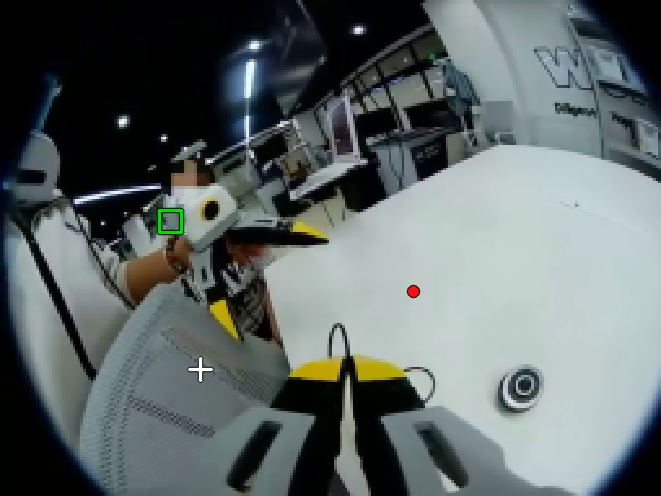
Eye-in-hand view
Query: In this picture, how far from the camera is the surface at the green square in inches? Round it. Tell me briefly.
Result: It's roughly 8 inches from the lens.
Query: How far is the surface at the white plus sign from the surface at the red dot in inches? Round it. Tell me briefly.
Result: 11 inches or so.
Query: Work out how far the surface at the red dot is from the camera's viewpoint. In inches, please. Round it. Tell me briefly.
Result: About 11 inches from the camera.
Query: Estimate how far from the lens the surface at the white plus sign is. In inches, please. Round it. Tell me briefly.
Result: 6 inches or so.
